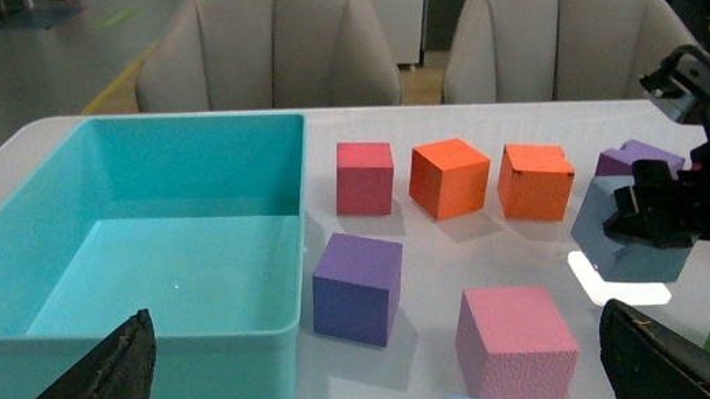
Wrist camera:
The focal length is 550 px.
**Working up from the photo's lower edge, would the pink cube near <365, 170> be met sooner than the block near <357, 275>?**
no

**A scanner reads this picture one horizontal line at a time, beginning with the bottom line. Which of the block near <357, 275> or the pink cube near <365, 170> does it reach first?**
the block

